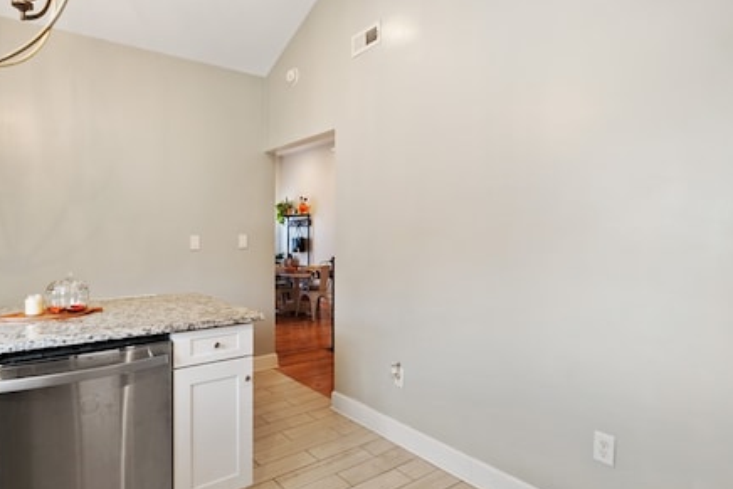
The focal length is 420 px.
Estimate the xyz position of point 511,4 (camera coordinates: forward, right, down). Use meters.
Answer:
(2.15, 0.69, -1.18)

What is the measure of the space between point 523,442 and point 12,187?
3.52 m

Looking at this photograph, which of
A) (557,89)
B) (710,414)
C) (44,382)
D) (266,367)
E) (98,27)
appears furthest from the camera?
(266,367)

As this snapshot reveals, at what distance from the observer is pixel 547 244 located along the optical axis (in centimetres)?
206

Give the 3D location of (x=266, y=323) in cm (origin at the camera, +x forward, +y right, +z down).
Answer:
(404, -100, 77)

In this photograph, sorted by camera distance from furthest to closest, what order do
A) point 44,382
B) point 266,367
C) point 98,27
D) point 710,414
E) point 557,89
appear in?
point 266,367 > point 98,27 > point 557,89 > point 710,414 > point 44,382

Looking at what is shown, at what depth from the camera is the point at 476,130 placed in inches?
90.7

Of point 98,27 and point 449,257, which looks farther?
point 98,27

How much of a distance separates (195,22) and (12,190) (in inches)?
73.0

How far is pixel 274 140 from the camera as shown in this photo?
3.84 meters

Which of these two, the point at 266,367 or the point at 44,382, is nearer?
the point at 44,382

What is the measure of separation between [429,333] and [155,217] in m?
2.39

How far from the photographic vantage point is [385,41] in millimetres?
2754

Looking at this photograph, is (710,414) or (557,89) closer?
(710,414)

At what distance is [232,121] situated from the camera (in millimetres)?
3785

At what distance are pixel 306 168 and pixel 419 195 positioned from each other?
596 cm

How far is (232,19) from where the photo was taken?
127 inches

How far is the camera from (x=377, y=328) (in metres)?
2.91

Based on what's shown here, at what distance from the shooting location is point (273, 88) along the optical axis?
386 centimetres

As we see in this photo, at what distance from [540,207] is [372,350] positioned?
1.46m

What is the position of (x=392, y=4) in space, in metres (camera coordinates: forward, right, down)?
(2.71, 0.14, -1.54)

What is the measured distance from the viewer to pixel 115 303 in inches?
80.4

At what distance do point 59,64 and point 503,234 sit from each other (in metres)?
3.26
